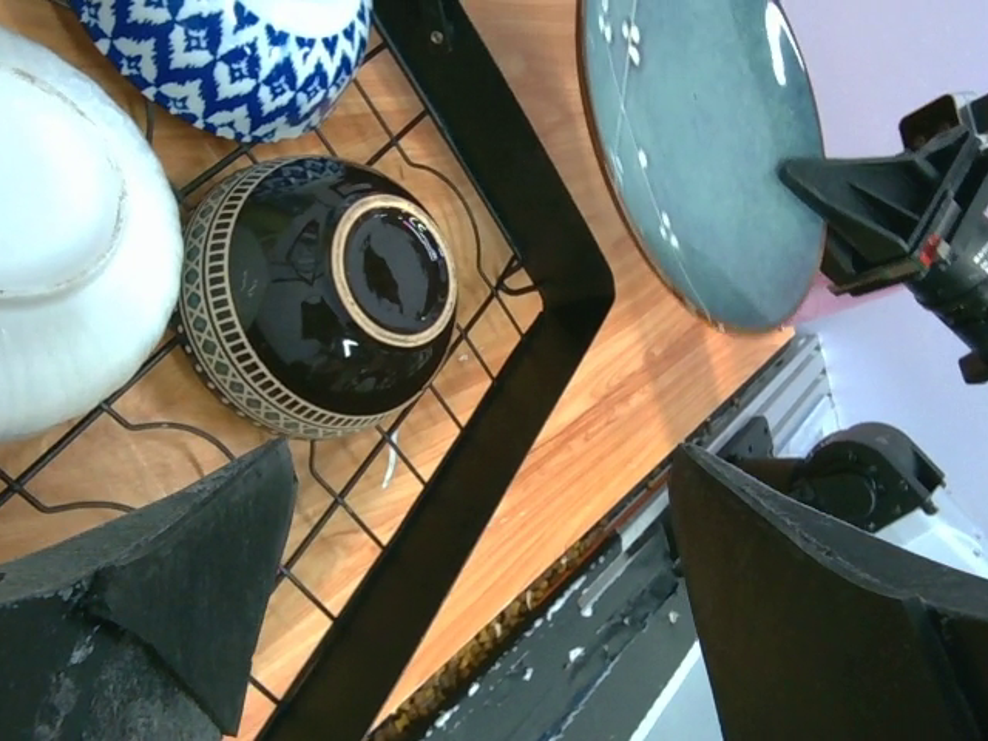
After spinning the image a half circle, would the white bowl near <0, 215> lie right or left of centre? right
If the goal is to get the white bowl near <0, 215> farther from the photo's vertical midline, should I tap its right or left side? right
